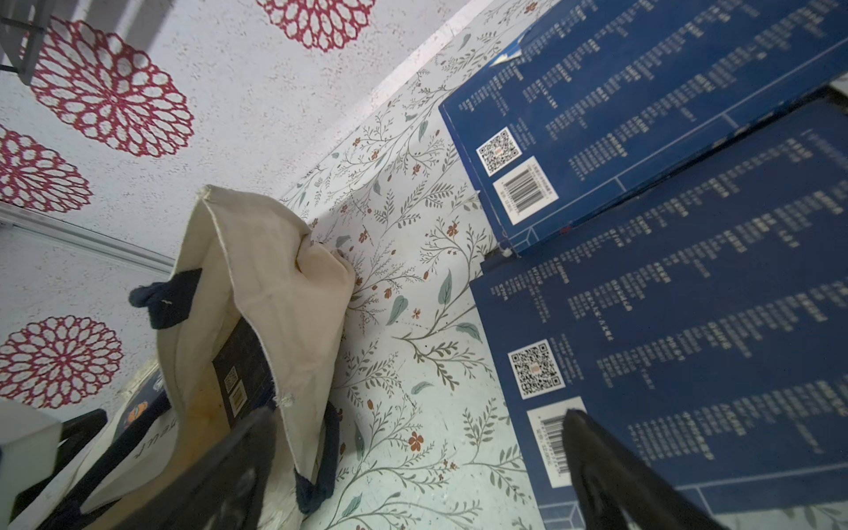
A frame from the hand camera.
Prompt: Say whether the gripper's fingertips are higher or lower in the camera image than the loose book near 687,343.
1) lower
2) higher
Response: 1)

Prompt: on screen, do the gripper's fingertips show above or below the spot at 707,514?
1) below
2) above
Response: 2)

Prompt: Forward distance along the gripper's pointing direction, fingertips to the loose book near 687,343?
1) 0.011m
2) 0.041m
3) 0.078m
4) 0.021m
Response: 2)

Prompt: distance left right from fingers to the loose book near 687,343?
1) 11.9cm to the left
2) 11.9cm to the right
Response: 2)

